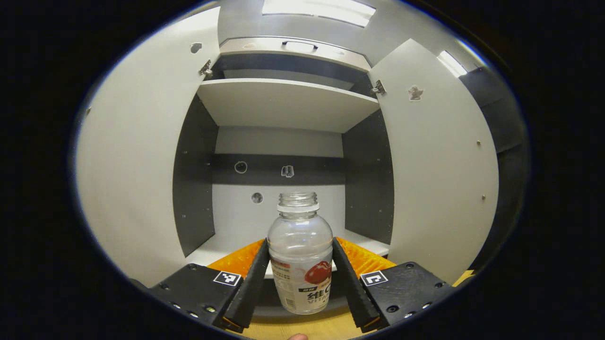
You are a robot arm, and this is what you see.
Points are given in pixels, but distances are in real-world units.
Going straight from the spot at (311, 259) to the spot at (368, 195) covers 0.359 m.
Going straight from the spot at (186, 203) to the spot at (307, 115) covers 0.415 m.
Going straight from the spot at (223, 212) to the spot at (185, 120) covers 0.338 m.
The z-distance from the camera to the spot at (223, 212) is 0.427 m.
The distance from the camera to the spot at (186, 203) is 0.242 m.
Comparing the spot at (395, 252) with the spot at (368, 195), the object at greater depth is the spot at (368, 195).
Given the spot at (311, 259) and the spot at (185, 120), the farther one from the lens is the spot at (185, 120).
